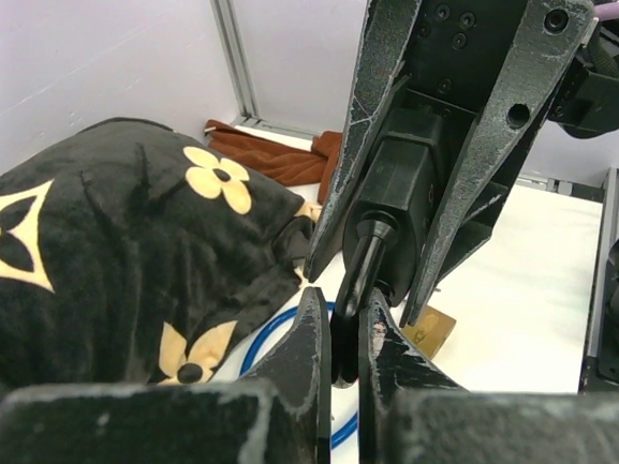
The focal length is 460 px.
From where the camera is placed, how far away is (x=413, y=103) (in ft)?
0.610

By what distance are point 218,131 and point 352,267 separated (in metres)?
0.822

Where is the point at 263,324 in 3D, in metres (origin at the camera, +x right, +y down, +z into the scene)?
(-0.059, 0.121, 0.614)

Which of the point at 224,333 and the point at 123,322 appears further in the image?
the point at 224,333

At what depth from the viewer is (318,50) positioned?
857 millimetres

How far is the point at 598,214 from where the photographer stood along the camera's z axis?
2.194ft

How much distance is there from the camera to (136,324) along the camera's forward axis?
500 mm

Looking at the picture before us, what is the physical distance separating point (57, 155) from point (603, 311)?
2.251 ft

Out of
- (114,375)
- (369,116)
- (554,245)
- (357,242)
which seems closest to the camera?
(357,242)

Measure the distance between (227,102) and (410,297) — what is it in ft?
2.976

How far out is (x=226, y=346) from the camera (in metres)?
0.584

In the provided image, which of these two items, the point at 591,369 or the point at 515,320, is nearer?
the point at 591,369

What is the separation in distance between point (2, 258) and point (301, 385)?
0.487 metres

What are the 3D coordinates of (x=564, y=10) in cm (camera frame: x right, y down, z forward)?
(8.3, -7.2, 14.3)

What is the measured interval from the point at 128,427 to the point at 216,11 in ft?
3.151

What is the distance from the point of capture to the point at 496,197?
0.606 feet

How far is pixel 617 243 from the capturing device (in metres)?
0.478

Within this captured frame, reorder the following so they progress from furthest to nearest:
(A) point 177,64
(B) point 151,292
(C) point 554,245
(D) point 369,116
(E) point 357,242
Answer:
(A) point 177,64 → (C) point 554,245 → (B) point 151,292 → (D) point 369,116 → (E) point 357,242

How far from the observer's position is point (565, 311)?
1.850 ft

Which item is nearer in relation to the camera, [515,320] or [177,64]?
[515,320]

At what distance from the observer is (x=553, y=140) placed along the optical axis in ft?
2.454

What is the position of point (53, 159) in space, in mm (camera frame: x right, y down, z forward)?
(-293, -84, 564)

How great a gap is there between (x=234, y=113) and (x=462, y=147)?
0.896m
